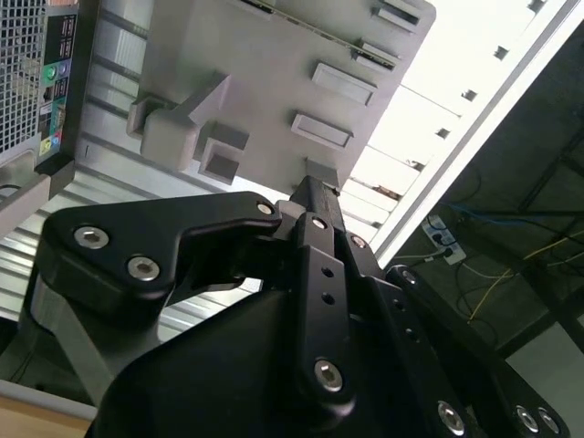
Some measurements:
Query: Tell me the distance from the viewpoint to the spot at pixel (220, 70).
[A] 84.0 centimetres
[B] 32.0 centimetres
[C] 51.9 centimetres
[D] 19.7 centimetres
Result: [B]
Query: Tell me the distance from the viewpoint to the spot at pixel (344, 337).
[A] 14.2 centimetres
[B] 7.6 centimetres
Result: [B]
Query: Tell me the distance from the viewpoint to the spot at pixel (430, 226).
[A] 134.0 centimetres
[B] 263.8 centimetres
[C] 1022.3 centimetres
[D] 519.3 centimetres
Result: [A]
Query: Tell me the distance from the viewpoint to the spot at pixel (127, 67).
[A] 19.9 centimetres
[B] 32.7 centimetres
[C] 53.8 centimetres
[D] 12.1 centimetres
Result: [B]
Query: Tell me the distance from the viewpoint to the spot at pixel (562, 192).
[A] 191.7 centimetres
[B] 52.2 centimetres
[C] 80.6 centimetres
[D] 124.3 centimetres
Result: [D]
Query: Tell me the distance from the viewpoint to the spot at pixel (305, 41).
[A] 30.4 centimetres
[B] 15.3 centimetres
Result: [A]
